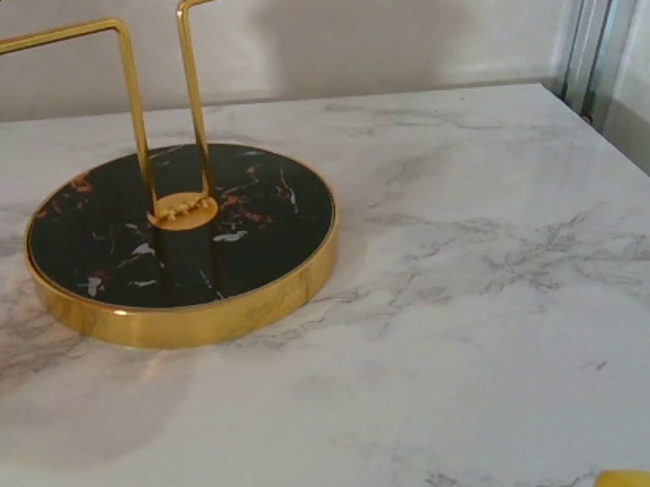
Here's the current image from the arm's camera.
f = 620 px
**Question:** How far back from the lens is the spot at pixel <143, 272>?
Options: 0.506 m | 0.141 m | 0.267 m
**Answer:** 0.267 m

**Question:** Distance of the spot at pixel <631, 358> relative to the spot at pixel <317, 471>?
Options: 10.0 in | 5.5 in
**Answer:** 5.5 in

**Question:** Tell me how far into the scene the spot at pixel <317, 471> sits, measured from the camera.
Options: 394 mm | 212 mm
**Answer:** 212 mm

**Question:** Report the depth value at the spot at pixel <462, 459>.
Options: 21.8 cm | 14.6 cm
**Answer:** 21.8 cm

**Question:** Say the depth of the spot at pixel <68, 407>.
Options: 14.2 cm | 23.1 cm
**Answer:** 23.1 cm

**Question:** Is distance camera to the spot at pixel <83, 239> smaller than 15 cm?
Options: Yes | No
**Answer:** No

